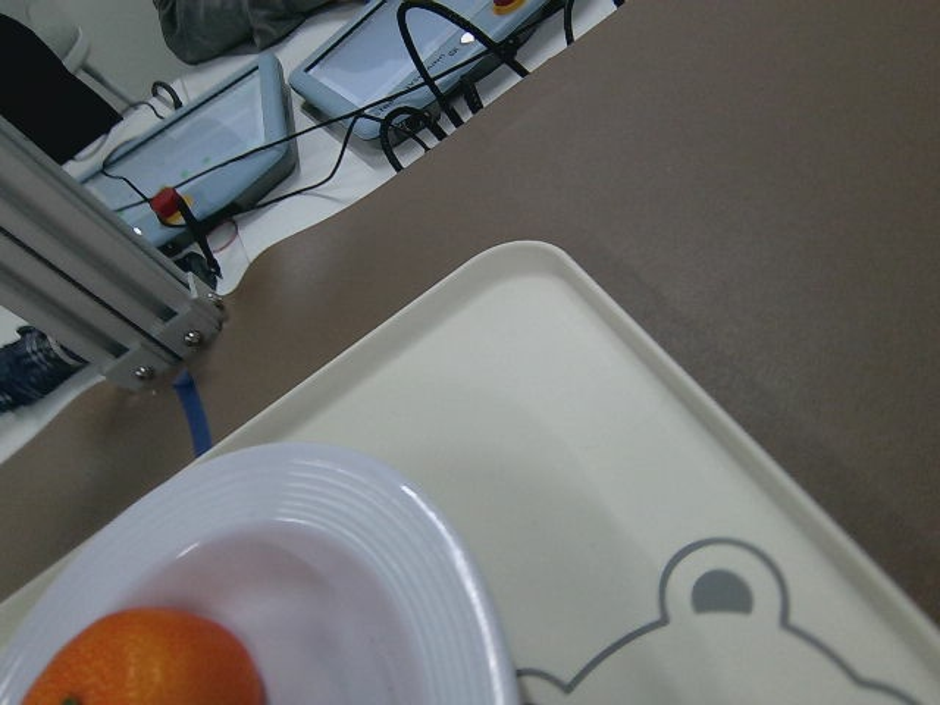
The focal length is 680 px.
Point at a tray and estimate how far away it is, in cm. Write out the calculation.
Position in the image: (657, 564)
Opposite edges: (508, 643), (731, 420)
Apparent span = √((731 - 508)² + (643 - 420)²) = 315 px
True span ≈ 10.0 cm
Distance from the camera = focal length × true span / apparent span = 680 × 10.0 / 315 = 21.6 cm
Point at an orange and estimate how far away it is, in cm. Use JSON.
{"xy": [149, 654], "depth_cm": 21.3}
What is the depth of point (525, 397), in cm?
26.5
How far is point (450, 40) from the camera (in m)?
0.59
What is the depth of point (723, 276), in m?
0.26
